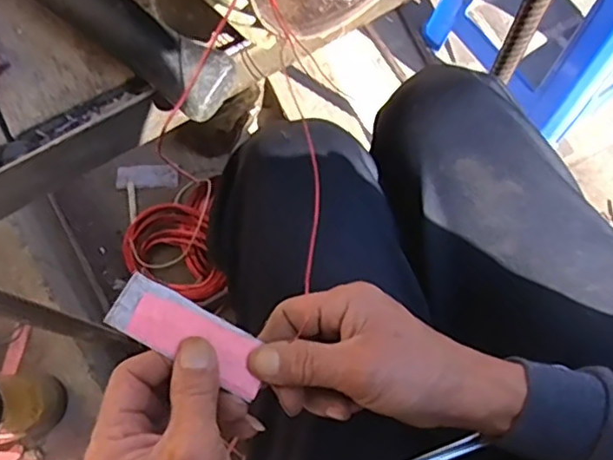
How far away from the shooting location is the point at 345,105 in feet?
3.020

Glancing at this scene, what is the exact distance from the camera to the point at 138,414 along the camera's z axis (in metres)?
0.323

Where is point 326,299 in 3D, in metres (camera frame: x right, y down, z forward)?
(0.012, 0.041, 0.356)

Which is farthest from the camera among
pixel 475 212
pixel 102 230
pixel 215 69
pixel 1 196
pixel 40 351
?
pixel 102 230

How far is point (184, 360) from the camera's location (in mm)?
333

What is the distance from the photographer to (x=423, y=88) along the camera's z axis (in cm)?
48.6

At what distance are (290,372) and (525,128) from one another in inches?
11.16

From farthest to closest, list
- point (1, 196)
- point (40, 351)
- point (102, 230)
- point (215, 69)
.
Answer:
point (102, 230) > point (40, 351) > point (1, 196) > point (215, 69)

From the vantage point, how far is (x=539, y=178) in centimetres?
46.0

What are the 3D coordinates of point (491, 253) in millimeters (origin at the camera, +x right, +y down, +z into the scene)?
(142, 18, 458)

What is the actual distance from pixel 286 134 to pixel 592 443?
29.7 centimetres

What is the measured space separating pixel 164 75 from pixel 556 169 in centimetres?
32.6

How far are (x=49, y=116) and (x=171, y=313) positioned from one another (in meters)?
0.122

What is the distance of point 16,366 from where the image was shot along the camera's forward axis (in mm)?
686

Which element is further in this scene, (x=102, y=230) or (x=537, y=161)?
(x=102, y=230)

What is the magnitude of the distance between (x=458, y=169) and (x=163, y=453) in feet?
0.975

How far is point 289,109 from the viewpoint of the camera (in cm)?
92.2

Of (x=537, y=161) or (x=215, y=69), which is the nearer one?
(x=215, y=69)

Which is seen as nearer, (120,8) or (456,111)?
(120,8)

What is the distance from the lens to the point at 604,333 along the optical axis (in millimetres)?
440

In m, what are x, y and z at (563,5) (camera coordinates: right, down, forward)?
(0.572, -0.500, 1.341)

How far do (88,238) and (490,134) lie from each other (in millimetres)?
682

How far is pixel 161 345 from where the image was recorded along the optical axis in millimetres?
337
